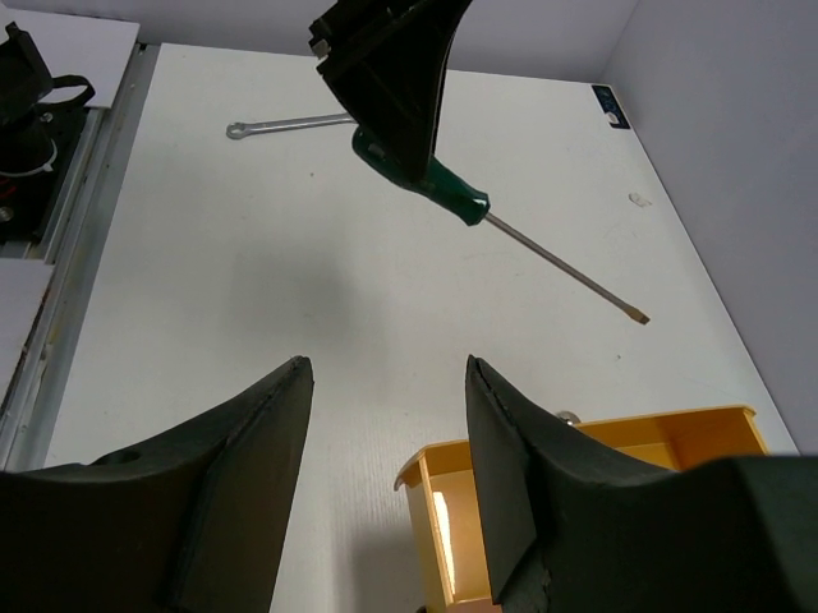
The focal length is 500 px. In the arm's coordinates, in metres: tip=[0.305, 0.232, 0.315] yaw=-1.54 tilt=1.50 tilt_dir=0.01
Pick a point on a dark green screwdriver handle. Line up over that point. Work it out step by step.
Dark green screwdriver handle: at (441, 185)
Spot straight below the gripper: (326, 548)
Gap right in the image ≈ 0.043 m
Gap up in the image ≈ 0.180 m
Image right, in the arm's axes = (cos(yaw), sin(yaw)) = (cos(-1.54), sin(-1.54)) = (0.031, -1.000)
Image up, in the arm's axes = (-sin(yaw), cos(yaw)) = (1.000, 0.031)
Move = gap right × image right + gap up × image up = 0.043 × (0.031, -1.000) + 0.180 × (1.000, 0.031) = (0.181, -0.037) m
New position = tip + move = (0.305, 0.232) + (0.181, -0.037) = (0.486, 0.195) m
Length of the move = √(0.181² + (-0.037)²) = 0.185 m
Lined up already (within 0.02 m)? 0.185 ≥ 0.02, so no
